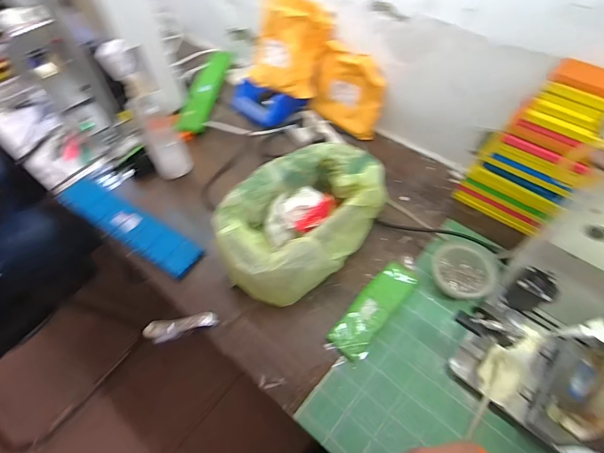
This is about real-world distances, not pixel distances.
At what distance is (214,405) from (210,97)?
0.986 m

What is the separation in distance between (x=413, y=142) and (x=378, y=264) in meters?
0.318

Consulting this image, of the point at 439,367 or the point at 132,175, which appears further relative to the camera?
the point at 132,175

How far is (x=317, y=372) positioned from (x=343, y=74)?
58.9cm

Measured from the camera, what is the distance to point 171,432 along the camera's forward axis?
1.082 m

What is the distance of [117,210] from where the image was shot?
0.675m

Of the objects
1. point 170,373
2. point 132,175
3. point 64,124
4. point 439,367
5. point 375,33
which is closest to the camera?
point 439,367

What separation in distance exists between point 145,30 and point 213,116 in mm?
219

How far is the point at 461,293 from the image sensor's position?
0.543 meters

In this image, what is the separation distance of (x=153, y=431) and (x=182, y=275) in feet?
2.519

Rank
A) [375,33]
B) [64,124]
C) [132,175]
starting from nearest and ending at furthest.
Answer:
[375,33] → [132,175] → [64,124]

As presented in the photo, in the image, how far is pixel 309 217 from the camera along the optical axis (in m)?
0.596

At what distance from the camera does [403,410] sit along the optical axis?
478 millimetres

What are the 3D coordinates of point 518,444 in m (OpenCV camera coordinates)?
(0.286, 0.287, 0.452)

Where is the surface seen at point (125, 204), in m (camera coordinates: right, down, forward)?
(-0.354, -0.043, 0.687)

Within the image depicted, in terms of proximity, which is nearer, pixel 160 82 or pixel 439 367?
pixel 439 367

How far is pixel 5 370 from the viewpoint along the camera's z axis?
104.5 cm

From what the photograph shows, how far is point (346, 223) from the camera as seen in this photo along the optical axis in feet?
1.823

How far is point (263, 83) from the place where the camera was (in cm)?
79.4

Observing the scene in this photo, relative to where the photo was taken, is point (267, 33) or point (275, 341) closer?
point (275, 341)

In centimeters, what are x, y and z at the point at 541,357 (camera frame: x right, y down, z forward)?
(34.2, 18.8, 48.9)

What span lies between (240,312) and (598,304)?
1.644 feet

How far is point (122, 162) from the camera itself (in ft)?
2.489
